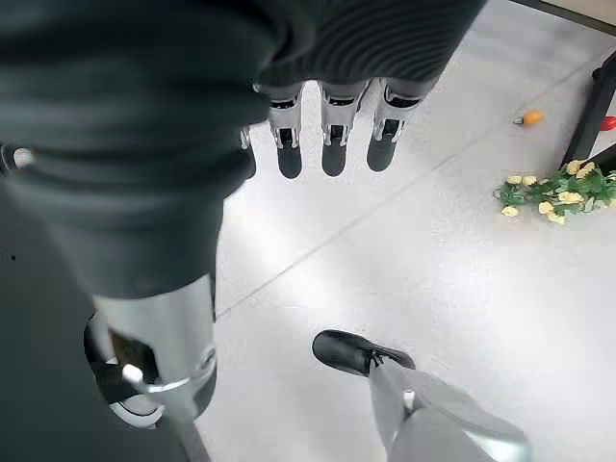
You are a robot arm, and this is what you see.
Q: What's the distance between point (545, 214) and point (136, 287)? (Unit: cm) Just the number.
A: 73.7
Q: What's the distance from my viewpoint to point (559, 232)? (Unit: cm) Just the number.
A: 61.0
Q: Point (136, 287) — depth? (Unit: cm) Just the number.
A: 6.3
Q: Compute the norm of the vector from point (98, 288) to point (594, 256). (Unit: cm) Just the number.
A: 82.0
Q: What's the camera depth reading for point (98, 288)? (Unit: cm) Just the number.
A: 6.3
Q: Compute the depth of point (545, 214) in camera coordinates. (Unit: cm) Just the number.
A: 58.4
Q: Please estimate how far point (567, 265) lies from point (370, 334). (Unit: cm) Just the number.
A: 40.7
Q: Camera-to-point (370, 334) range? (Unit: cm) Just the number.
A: 59.6
